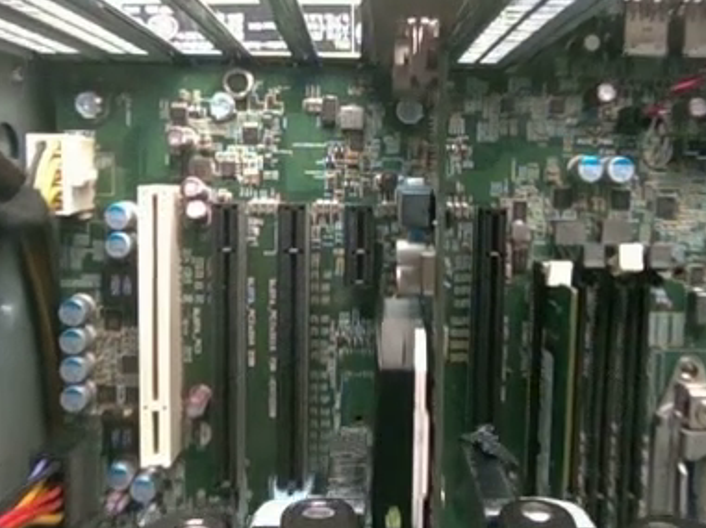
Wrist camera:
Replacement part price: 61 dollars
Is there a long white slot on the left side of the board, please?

Yes, there is a long white slot on the left side of the board.

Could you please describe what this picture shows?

It shows the inside of a computer case, with a green circuit board carrying expansion slots, capacitors, a memory module and an installed card.

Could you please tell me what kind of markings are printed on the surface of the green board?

The green board has small white lettering and lines printed on it.

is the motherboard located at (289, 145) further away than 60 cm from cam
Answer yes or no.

No.

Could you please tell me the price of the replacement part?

The replacement part costs 61 dollars.

